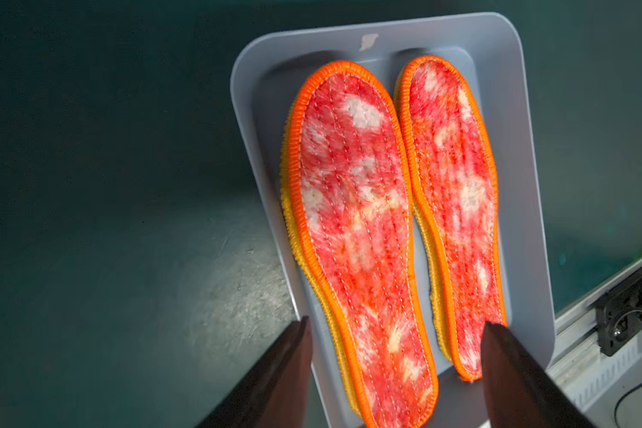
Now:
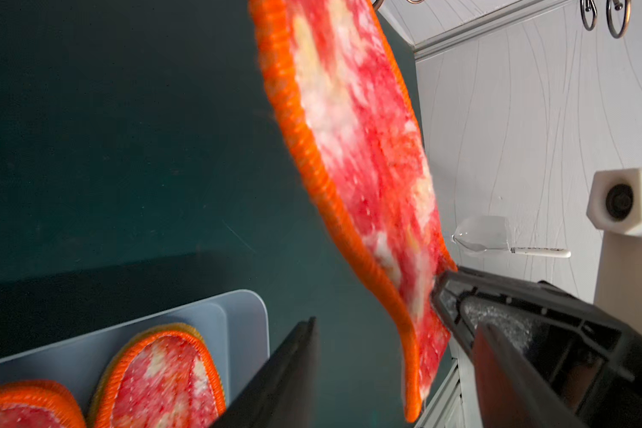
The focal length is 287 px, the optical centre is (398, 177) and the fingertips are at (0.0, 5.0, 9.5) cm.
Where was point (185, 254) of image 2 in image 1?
out of view
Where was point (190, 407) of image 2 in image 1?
[461, 128]
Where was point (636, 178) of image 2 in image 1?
out of view
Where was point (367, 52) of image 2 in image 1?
out of view
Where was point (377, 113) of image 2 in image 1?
out of view
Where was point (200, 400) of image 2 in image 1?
[467, 125]
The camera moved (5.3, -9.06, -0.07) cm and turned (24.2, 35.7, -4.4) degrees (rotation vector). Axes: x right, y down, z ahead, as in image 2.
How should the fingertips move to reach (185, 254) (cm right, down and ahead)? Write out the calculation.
Match in image 1: out of view, so can't triangulate
Depth by eye ≈ 22.2 cm
Right of the camera ≈ -16.5 cm
Down from the camera ≈ 5.6 cm
From the fingertips = (right, down, depth) - fingertips = (-16.5, 5.6, 22.2) - (0.0, 5.0, 9.5) = (-16.5, 0.6, 12.7) cm
If I closed now, would that point be between the fingertips? no
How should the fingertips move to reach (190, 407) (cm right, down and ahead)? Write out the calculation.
Match in image 1: (461, 128)
Lens distortion: small, but non-square pixels can throw off triangulation
Depth by eye ≈ 19.1 cm
Right of the camera ≈ -13.9 cm
Down from the camera ≈ 14.4 cm
From the fingertips = (right, down, depth) - fingertips = (-13.9, 14.4, 19.1) - (0.0, 5.0, 9.5) = (-13.9, 9.4, 9.6) cm
If I closed now, would that point be between the fingertips? no
